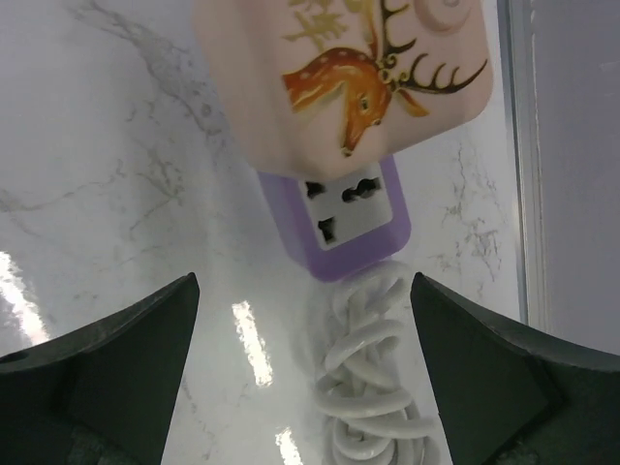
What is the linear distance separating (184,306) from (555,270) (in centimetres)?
24.7

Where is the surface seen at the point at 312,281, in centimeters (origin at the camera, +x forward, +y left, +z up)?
(18.6, -0.2, -2.4)

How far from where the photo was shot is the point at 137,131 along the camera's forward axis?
148mm

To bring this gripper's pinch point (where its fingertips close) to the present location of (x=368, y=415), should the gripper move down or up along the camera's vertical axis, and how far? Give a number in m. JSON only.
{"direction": "down", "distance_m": 0.057}

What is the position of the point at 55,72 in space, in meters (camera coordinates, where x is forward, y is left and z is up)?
(0.135, 0.091, 0.058)

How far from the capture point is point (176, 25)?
145 mm

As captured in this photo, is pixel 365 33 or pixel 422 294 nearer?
pixel 365 33

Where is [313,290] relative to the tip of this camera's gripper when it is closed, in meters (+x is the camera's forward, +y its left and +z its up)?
(0.039, -0.004, -0.007)

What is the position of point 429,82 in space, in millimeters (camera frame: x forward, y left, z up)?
(83, -27, 33)

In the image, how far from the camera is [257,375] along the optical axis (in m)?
0.187

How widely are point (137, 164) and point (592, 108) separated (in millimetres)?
250

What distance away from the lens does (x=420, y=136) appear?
0.286 feet

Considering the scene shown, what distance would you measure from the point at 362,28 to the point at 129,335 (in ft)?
0.290

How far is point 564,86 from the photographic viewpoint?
22.1 cm

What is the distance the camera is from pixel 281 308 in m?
0.184

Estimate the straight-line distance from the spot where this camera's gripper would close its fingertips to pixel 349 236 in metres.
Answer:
0.027

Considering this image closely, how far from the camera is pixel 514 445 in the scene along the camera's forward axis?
0.252ft

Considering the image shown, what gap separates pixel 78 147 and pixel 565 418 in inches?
6.49

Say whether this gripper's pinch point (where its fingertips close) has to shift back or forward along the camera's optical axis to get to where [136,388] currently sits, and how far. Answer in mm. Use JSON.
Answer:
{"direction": "back", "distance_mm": 52}

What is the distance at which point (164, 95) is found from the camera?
0.149 meters

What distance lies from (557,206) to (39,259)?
0.286 m

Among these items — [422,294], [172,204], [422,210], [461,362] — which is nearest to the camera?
[461,362]

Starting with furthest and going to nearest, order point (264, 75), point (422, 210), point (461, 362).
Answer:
point (422, 210)
point (461, 362)
point (264, 75)

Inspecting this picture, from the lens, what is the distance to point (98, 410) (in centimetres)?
8.0

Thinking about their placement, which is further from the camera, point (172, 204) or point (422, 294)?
point (172, 204)

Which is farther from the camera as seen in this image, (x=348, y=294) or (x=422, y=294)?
(x=348, y=294)

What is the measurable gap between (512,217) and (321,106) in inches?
7.55
